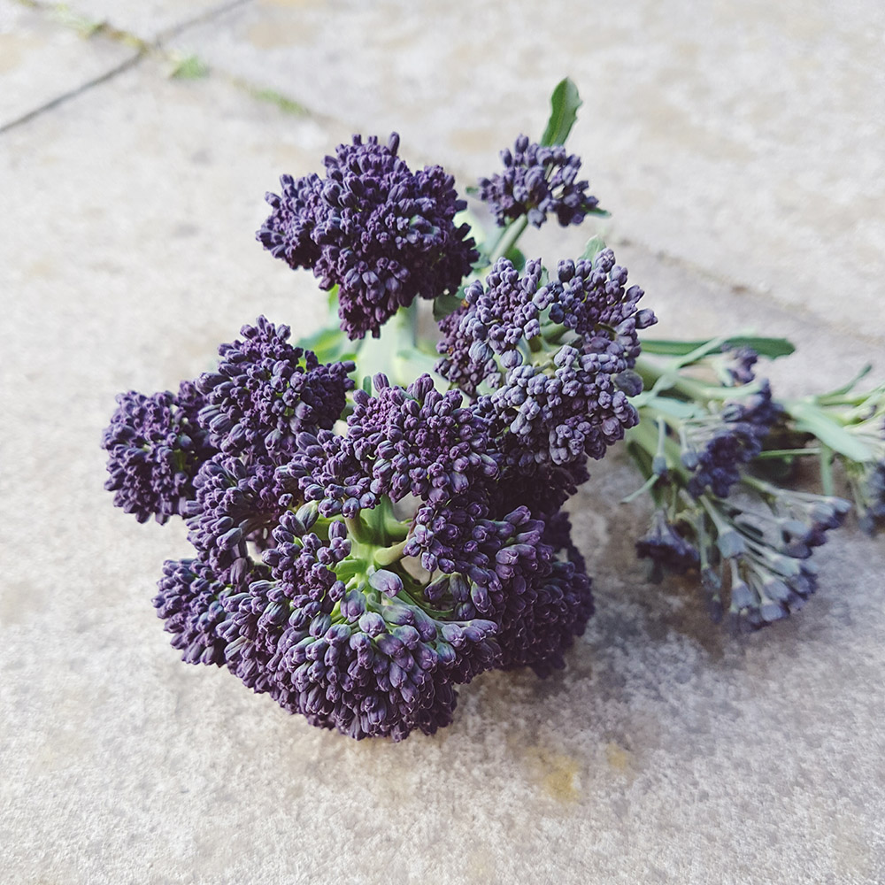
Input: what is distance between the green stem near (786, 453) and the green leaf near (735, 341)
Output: ~34 mm
